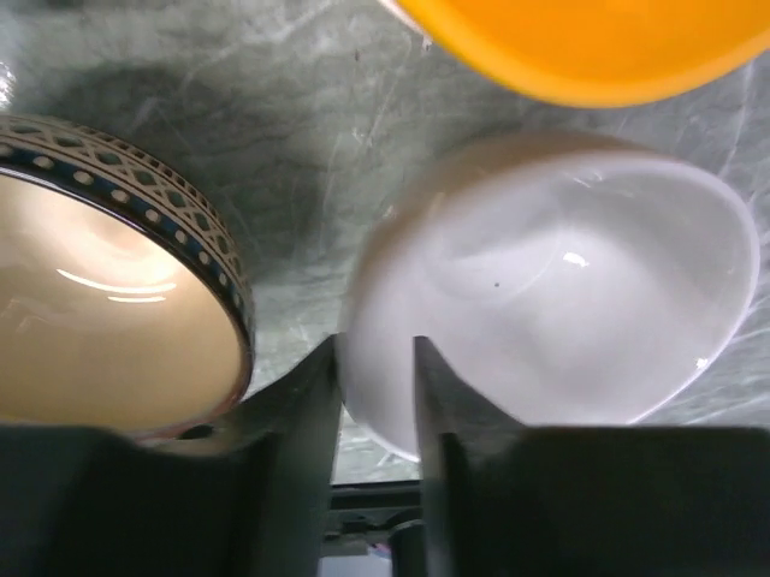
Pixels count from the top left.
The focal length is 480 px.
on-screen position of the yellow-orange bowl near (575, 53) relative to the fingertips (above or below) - Above.
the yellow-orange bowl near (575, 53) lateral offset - 0.03m to the right.
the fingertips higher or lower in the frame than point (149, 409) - Higher.
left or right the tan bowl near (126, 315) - Left.
